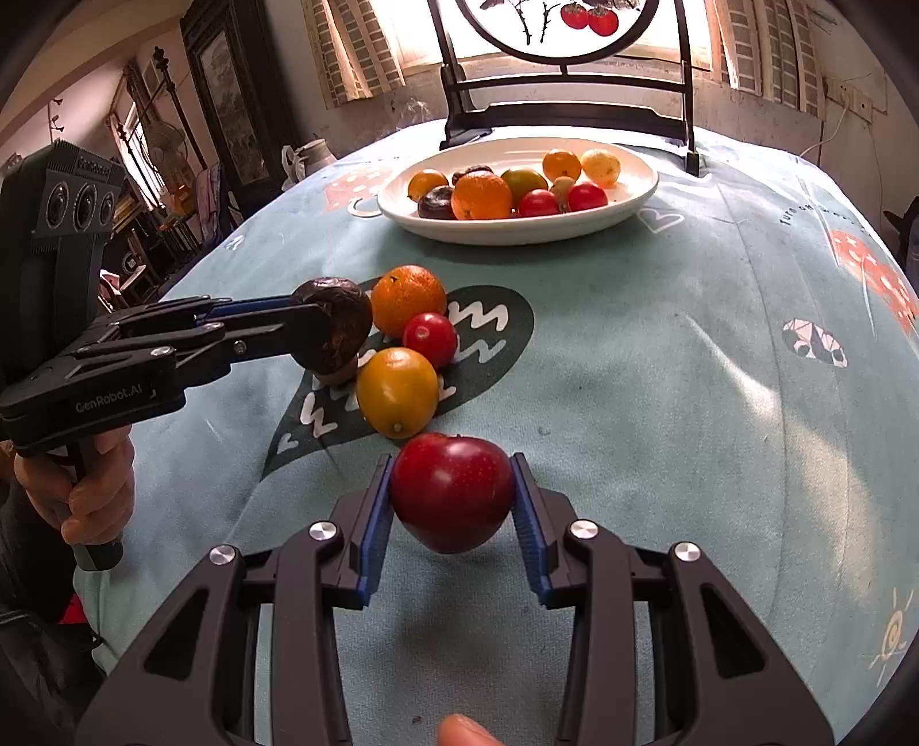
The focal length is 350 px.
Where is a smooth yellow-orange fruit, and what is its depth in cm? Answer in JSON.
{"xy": [397, 389], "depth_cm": 14.3}
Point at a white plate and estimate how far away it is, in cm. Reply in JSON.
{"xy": [556, 229], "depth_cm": 20.1}
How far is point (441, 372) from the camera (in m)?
0.184
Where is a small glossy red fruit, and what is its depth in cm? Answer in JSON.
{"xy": [429, 335], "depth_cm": 16.9}
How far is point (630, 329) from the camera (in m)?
0.170
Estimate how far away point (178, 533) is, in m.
0.145
